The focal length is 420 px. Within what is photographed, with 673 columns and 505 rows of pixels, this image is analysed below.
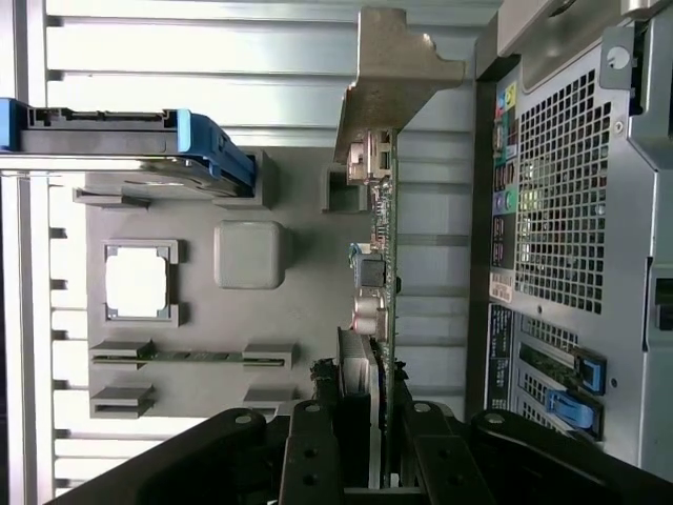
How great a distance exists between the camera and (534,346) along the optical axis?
0.891ft

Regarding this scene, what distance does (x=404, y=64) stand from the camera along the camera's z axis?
0.092 meters

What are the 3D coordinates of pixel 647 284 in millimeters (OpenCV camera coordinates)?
(116, 10, 153)

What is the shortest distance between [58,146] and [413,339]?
10.10 inches

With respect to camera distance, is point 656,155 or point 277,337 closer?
point 656,155

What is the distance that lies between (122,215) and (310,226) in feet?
0.464

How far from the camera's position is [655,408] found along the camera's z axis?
0.154m

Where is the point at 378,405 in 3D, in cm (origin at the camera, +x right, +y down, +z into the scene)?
(1.2, 4.3, 12.1)

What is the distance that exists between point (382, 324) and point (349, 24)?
0.850 ft

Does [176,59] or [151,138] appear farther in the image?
[176,59]

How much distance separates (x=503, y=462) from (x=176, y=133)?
0.153m

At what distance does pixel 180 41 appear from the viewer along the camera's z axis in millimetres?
310

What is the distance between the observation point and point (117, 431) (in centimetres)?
32.6

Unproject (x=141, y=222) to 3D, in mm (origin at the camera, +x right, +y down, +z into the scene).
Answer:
(-145, -26, 309)

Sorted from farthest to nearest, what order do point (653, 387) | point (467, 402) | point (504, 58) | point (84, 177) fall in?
1. point (467, 402)
2. point (504, 58)
3. point (84, 177)
4. point (653, 387)

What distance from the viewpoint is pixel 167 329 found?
31.3 cm

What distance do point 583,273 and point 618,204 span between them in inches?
1.51

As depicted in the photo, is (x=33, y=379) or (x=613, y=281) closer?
(x=613, y=281)

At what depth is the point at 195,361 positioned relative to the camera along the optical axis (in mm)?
289

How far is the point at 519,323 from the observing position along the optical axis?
0.296 meters

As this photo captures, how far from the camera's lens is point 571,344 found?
0.199 meters

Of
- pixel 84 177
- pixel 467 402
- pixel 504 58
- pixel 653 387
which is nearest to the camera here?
pixel 653 387

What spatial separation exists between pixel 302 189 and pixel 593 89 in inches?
7.45
